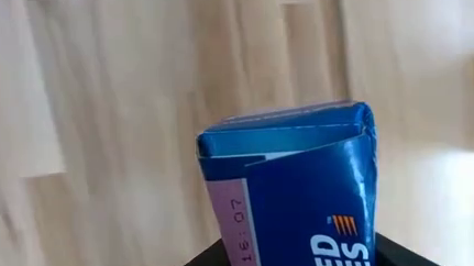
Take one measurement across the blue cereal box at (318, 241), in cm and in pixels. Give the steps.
Real span ~ 3.2 cm
Endpoints: (225, 245), (373, 239)
Apparent span = sqrt((373 - 225)**2 + (245 - 239)**2) = 148 px
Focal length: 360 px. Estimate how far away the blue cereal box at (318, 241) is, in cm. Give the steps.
Distance = focal length * real span / apparent span = 360 * 3.2 / 148 = 7.8 cm
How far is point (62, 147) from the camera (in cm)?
31.3
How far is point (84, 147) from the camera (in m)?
0.32
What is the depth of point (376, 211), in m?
0.24
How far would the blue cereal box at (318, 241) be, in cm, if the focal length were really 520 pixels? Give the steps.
Distance = focal length * real span / apparent span = 520 * 3.2 / 148 = 11.2 cm
